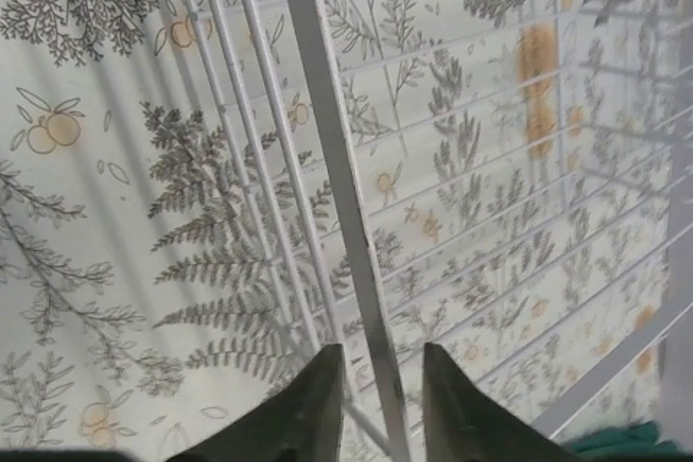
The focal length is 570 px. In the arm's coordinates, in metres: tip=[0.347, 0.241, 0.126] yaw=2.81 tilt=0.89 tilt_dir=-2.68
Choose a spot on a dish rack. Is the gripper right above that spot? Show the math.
Dish rack: at (625, 143)
Where the gripper would land: (207, 272)
Gap right in the picture ~ 0.319 m
Gap up in the picture ~ 0.042 m
Picture right, in the arm's axes = (cos(yaw), sin(yaw)) = (cos(2.81), sin(2.81)) = (-0.946, 0.326)
Picture up, in the arm's axes = (-sin(yaw), cos(yaw)) = (-0.326, -0.946)
Move = gap right * picture right + gap up * picture up = 0.319 * (-0.946, 0.326) + 0.042 * (-0.326, -0.946) = (-0.315, 0.064) m
New position = tip + move = (0.347, 0.241) + (-0.315, 0.064) = (0.032, 0.305) m
Distance to move = sqrt((-0.315)**2 + 0.064**2) = 0.321 m
Lined up (within 0.02 m)? 0.321 >= 0.02, so no
